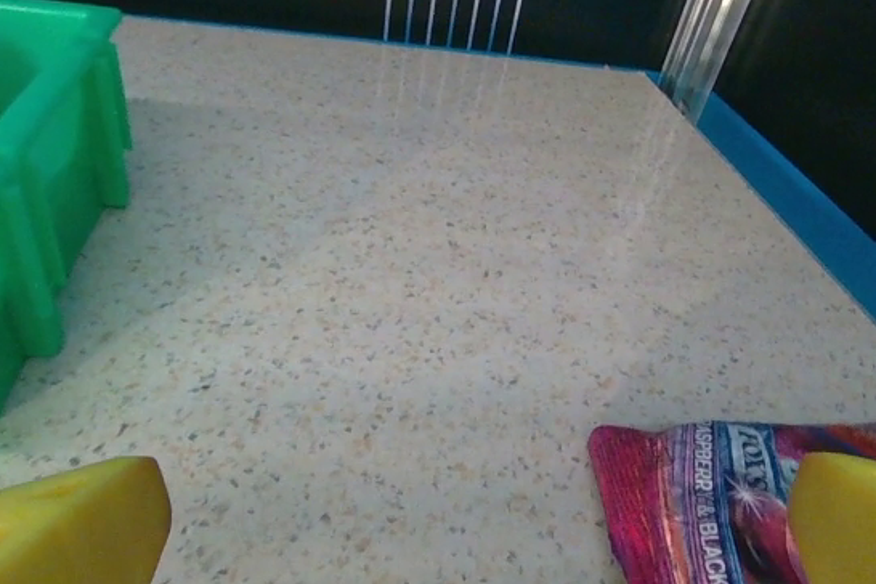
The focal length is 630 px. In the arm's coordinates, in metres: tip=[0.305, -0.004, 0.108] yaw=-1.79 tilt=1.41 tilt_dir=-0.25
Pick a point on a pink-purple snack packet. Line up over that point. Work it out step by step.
Pink-purple snack packet: at (706, 523)
Spot straight below the gripper: below the picture
Gap right in the picture ≈ 0.078 m
Gap up in the picture ≈ 0.044 m
Picture right, in the arm's axes = (cos(yaw), sin(yaw)) = (cos(-1.79), sin(-1.79)) = (-0.217, -0.976)
Picture up, in the arm's axes = (-sin(yaw), cos(yaw)) = (0.976, -0.217)
Move = gap right * picture right + gap up * picture up = 0.078 * (-0.217, -0.976) + 0.044 * (0.976, -0.217) = (0.026, -0.086) m
New position = tip + move = (0.305, -0.004) + (0.026, -0.086) = (0.331, -0.090) m
Length of the move = sqrt(0.026^2 + (-0.086)^2) = 0.090 m
Lined up before moving (within 0.02 m)? 0.090 >= 0.02, so no
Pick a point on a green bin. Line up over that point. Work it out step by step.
Green bin: at (16, 186)
Spot straight below the gripper: below the picture
Gap right in the picture ≈ -0.127 m
Gap up in the picture ≈ 0.099 m
Picture right, in the arm's axes = (cos(yaw), sin(yaw)) = (cos(-1.79), sin(-1.79)) = (-0.217, -0.976)
Picture up, in the arm's axes = (-sin(yaw), cos(yaw)) = (0.976, -0.217)
Move = gap right * picture right + gap up * picture up = -0.127 * (-0.217, -0.976) + 0.099 * (0.976, -0.217) = (0.124, 0.102) m
New position = tip + move = (0.305, -0.004) + (0.124, 0.102) = (0.429, 0.098) m
Length of the move = sqrt(0.124^2 + 0.102^2) = 0.161 m
Lined up before moving (within 0.02 m)? 0.161 >= 0.02, so no
